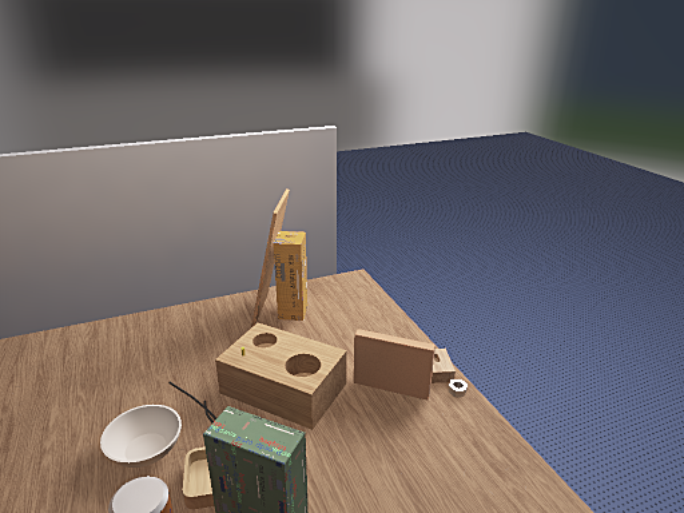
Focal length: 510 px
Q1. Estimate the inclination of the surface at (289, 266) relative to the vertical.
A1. 0 degrees

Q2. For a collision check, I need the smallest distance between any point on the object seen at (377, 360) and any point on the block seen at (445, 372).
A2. 1 inch

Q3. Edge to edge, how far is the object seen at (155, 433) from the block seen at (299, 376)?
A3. 3 inches

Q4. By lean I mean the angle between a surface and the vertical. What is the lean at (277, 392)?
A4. 0 degrees

